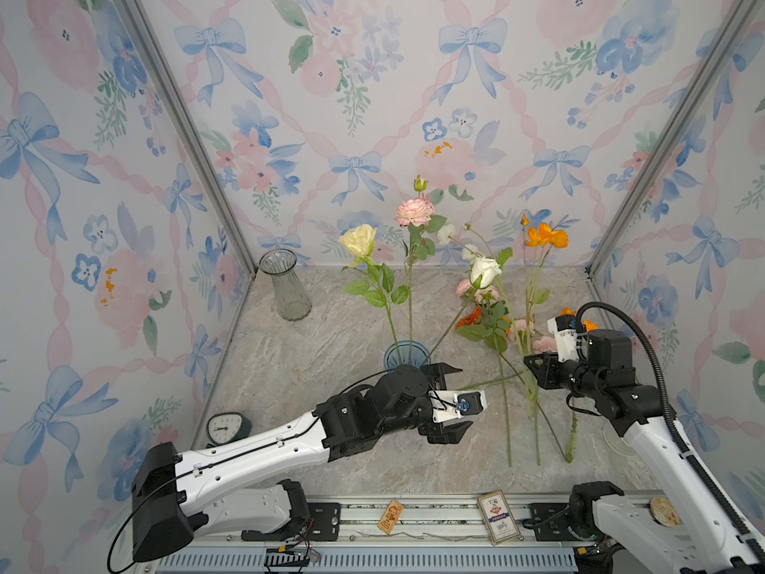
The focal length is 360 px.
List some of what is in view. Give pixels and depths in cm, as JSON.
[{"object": "playing card box", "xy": [500, 525], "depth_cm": 73.8}, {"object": "clear glass vase", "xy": [281, 264], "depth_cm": 100.0}, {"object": "small orange tag", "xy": [394, 510], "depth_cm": 76.2}]
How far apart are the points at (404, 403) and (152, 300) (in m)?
0.624
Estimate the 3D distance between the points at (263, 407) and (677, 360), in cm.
106.1
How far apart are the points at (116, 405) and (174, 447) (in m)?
0.323
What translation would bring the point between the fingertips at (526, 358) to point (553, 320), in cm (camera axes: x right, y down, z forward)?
2.9, -8.9, -7.5
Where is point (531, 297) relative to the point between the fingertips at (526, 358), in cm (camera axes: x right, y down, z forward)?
2.8, -13.8, 4.4
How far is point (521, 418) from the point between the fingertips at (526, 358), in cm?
20.1
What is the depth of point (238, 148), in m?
0.934
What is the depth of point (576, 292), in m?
1.175
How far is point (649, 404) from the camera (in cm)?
53.5
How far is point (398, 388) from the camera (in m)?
0.503
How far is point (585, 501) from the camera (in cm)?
66.7
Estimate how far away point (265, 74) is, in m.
0.816
